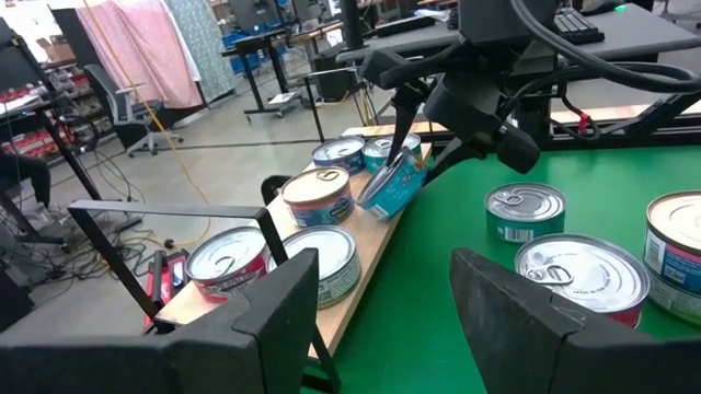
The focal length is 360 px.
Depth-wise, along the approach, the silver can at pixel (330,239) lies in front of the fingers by twenty-two centimetres.
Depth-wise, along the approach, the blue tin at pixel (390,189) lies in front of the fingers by twenty-five centimetres.
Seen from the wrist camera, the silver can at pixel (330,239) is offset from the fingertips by three centimetres left.
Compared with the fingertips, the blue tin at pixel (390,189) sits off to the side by three centimetres right.
